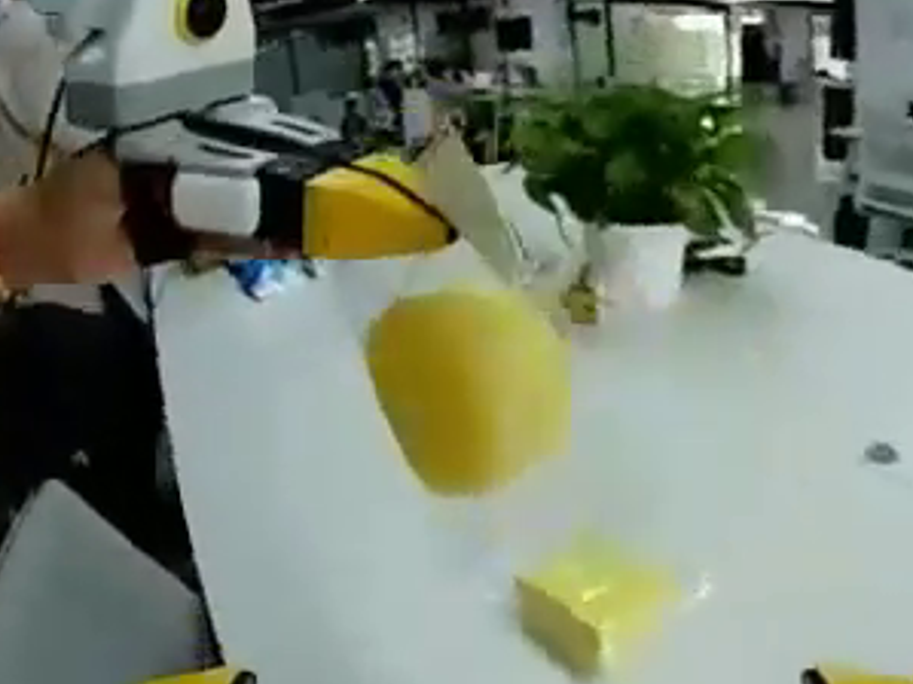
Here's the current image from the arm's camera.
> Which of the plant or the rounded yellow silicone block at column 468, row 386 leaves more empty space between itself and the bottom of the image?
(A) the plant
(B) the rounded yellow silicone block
(A) the plant
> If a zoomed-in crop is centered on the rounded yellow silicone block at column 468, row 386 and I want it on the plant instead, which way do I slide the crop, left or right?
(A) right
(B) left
(A) right
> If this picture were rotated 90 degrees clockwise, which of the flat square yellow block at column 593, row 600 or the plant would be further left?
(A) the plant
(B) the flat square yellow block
(B) the flat square yellow block
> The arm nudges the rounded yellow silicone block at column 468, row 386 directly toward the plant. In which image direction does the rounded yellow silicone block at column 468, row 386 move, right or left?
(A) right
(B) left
(A) right
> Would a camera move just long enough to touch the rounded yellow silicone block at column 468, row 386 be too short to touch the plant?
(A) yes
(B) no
(A) yes
